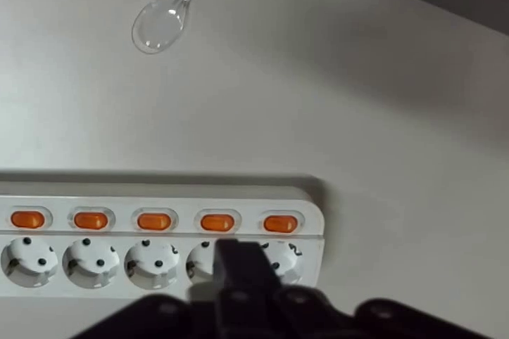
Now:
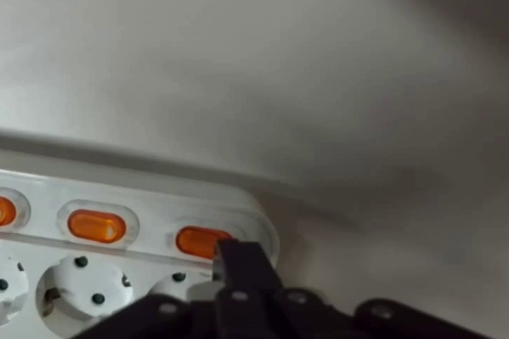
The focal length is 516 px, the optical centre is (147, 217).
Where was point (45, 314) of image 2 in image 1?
[190, 276]
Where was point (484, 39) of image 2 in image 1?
[435, 78]
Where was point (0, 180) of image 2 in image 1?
[160, 204]
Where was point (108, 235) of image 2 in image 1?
[225, 226]
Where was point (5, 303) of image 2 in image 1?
[163, 274]
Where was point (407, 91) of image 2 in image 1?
[391, 114]
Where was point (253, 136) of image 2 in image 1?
[299, 154]
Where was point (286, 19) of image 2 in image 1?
[312, 84]
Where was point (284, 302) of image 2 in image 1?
on the gripper
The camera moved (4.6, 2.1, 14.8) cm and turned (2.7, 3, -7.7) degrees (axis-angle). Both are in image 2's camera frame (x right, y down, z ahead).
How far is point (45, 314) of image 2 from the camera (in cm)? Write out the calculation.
Match in image 1: (190, 276)
Lens distortion: small
Without the rotation = (190, 276) rotated by (-2.7, -3, 7.7) degrees = (153, 304)
Disparity in x = 153 − 45 = 108 px
Pixels from centre = 153 − 147 = 6 px
Depth = (focal length × move right − pixels from centre × move ahead) / disparity = (516 × 4.6 − 6 × 14.8) / 108 = (2373.6 − 88.8) / 108 = 2284.8 / 108 = 21.2 cm
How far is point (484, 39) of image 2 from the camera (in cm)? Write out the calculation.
Match in image 1: (435, 78)
Lens distortion: small
Without the rotation = (435, 78) rotated by (-2.7, -3, 7.7) degrees = (412, 144)
Disparity in y = 144 − 39 = 105 px
Pixels from centre = 144 − 217 = -73 px
Depth = (focal length × move down − pixels from centre × move ahead) / disparity = (516 × 2.1 − (-73) × 14.8) / 105 = (1083.6 − (-1080.4)) / 105 = 2164 / 105 = 20.6 cm
